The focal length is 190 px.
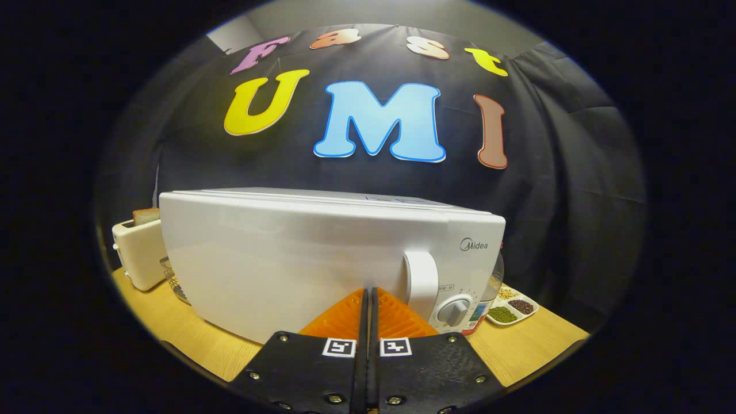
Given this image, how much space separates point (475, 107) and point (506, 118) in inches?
5.77

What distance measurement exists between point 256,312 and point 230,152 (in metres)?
0.56

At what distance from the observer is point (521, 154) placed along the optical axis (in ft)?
1.56

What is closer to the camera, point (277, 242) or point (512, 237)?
point (277, 242)

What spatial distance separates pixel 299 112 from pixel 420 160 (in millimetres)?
375

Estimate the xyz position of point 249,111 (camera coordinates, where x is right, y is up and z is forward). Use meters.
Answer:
(-0.400, 0.382, 0.420)

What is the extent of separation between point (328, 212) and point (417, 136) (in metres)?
0.42

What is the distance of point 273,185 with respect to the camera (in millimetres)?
466

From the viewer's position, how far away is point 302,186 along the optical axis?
469mm

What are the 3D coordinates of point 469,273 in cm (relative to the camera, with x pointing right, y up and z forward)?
(9.1, -6.4, 15.2)

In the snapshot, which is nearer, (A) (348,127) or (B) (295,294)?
(B) (295,294)

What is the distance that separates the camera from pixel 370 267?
0.14 meters

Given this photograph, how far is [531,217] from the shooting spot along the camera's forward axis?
0.49m

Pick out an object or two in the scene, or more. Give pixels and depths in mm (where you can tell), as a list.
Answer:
- white vertical handle (421, 282): 119 mm
- clear container (489, 287)
- wire basket (174, 283)
- white divided dish (511, 309): 267 mm
- cream-coloured toaster (138, 253)
- black cloth wall (575, 172)

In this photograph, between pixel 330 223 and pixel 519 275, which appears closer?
pixel 330 223

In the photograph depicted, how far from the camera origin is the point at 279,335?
6.1 centimetres

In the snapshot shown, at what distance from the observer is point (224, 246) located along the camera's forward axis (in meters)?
0.12

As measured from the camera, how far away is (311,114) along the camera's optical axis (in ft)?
1.44
